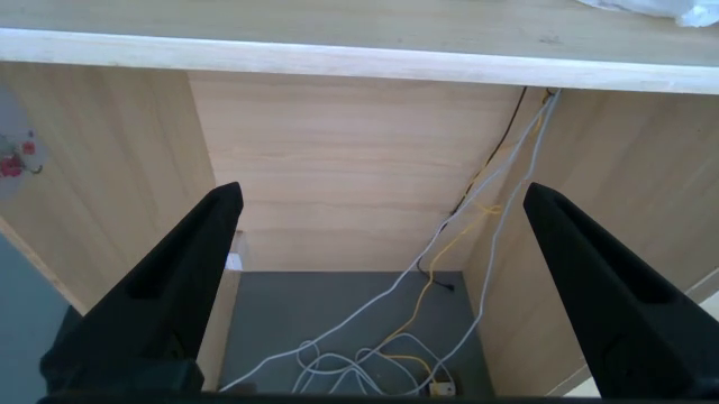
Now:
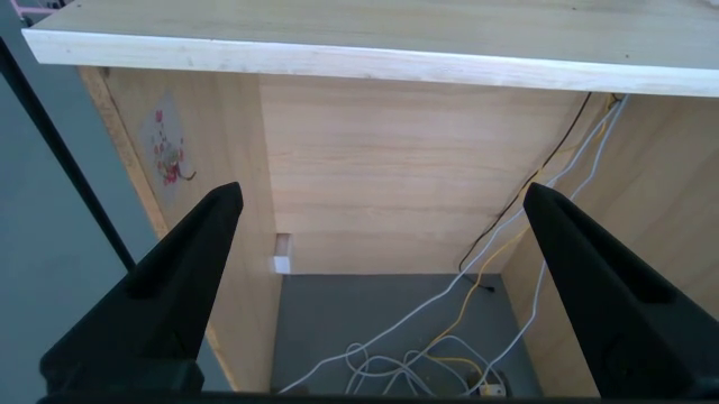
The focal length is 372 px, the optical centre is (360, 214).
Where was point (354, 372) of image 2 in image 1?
[303, 369]
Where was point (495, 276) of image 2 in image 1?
[456, 274]
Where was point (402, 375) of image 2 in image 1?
[352, 373]
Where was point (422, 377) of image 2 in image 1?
[372, 375]
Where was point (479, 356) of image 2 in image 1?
[432, 354]
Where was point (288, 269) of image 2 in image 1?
[239, 267]
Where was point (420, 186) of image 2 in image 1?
[366, 183]
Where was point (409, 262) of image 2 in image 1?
[367, 259]
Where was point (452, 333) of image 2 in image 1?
[406, 331]
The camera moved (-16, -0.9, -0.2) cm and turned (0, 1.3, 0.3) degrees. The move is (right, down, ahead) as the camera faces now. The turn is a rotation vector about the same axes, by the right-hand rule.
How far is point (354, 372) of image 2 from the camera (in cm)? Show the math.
Same point in image 1: (303, 369)
Lens distortion: small
Corrected for the turn = (303, 369) rotated by (0, -1.3, -0.3) degrees = (295, 370)
Shift in x = 295 − 354 = -59 px
Pixels from centre = 295 − 360 = -65 px
Depth = (focal length × move right − pixels from centre × move ahead) ÷ shift = (372 × (-16) − (-65) × (-0.2)) ÷ (-59) = (-5952 − 13) ÷ (-59) = -5965 ÷ (-59) = 101.1 cm
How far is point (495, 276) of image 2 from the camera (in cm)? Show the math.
Same point in image 1: (456, 274)
Lens distortion: small
Corrected for the turn = (456, 274) rotated by (0, -1.3, -0.3) degrees = (447, 273)
Shift in x = 447 − 495 = -48 px
Pixels from centre = 447 − 360 = 87 px
Depth = (focal length × move right − pixels from centre × move ahead) ÷ shift = (372 × (-16) − 87 × (-0.2)) ÷ (-48) = (-5952 − (-17.4)) ÷ (-48) = -5934.6 ÷ (-48) = 123.6 cm
